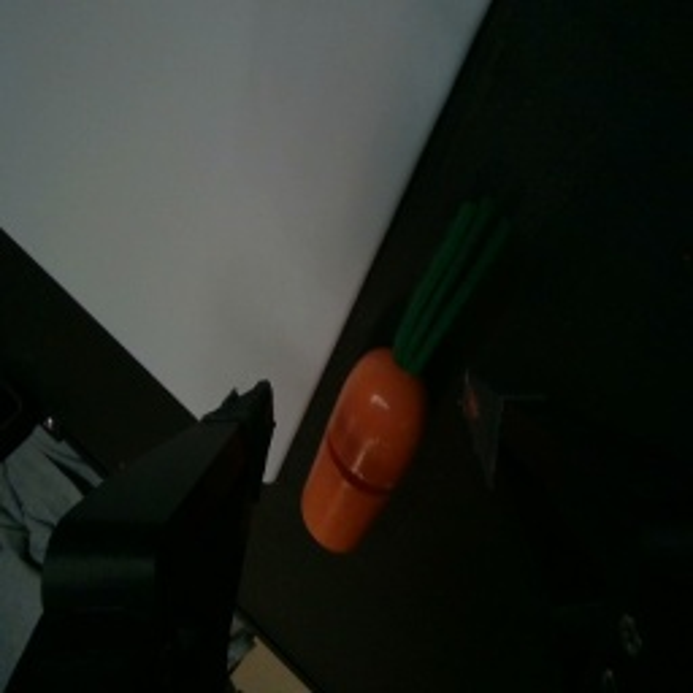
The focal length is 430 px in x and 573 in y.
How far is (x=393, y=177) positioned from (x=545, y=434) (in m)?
0.11

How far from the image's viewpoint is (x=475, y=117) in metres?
0.16

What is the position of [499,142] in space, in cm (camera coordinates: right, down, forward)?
(5.7, -5.8, 15.8)

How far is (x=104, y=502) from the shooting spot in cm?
7.8

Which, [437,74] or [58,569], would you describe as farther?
[437,74]

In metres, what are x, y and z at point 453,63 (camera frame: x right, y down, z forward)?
(0.039, -0.078, 0.155)

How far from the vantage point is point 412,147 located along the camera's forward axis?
16.8 cm

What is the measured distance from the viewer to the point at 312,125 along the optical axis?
18.1 centimetres

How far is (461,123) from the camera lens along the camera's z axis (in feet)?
0.53

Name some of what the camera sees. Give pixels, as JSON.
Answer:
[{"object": "black table", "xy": [583, 326]}, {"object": "green stem", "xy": [437, 296]}]

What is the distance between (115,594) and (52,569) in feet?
0.04

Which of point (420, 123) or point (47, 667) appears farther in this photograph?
point (420, 123)

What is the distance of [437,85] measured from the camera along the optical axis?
0.16m

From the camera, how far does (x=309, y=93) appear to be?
7.00 inches

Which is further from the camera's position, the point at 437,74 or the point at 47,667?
the point at 437,74

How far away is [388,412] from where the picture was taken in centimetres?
18.4

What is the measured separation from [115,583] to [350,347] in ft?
0.50

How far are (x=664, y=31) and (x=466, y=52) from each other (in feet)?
0.20
